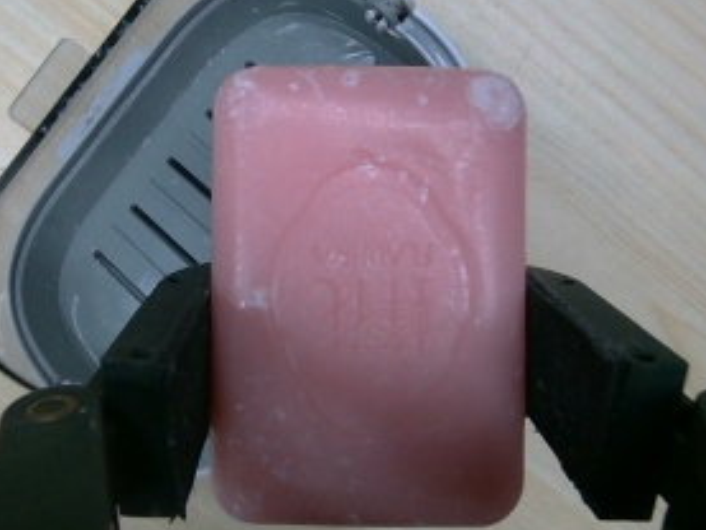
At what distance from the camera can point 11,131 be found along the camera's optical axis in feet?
0.546

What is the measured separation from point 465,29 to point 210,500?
0.177 m

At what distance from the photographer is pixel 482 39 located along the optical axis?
17.8 cm

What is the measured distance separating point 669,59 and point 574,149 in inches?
1.59

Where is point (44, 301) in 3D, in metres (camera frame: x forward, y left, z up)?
(0.144, 0.083, -0.010)

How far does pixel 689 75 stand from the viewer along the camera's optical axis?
18.5 centimetres

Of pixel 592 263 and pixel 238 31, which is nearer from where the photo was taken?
pixel 238 31

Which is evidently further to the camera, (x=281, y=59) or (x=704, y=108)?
(x=704, y=108)

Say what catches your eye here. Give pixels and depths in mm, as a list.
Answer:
- dish (82, 258): 149 mm

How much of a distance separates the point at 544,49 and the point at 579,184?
45 millimetres

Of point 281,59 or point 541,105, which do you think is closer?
point 281,59

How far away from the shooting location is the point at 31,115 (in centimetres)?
16.6

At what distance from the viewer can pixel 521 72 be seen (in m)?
0.180

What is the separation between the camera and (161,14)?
0.449 feet

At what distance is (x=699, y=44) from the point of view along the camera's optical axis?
18.4 cm

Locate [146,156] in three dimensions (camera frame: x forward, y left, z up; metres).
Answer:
(0.149, 0.057, 0.030)

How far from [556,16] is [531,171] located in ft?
0.160

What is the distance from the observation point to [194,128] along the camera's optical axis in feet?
0.486
